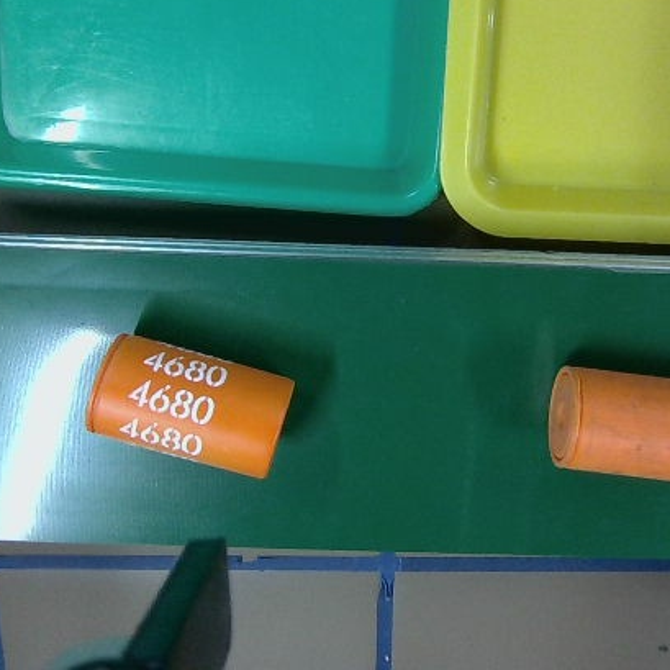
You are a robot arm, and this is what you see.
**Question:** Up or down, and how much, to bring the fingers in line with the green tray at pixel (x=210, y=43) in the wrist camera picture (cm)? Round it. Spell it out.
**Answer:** Up by fifteen centimetres

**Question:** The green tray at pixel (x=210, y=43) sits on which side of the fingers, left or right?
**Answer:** Left

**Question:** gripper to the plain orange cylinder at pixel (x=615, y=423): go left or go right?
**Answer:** Right

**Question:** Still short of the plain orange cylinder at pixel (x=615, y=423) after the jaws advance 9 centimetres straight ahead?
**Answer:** Yes

